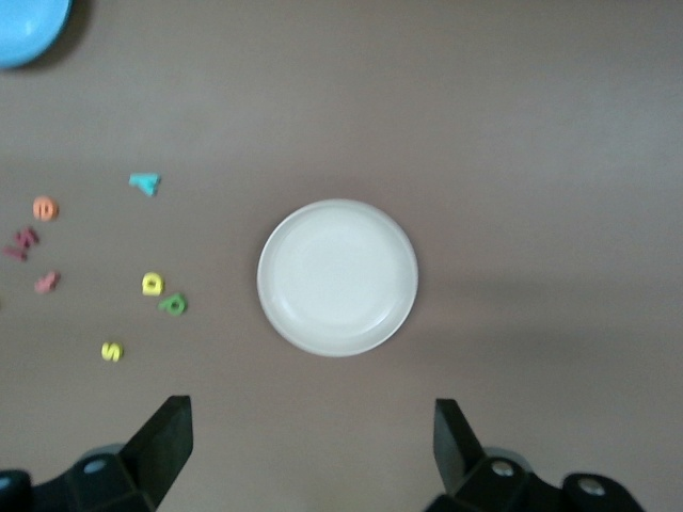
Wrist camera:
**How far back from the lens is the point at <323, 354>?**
55.7 centimetres.

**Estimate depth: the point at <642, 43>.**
48.2 centimetres.

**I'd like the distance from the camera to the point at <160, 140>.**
51.1 centimetres.

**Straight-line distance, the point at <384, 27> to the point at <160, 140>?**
30.5 centimetres.

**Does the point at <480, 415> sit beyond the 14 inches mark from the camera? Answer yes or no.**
Yes.

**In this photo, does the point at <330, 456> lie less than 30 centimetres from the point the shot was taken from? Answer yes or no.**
No.

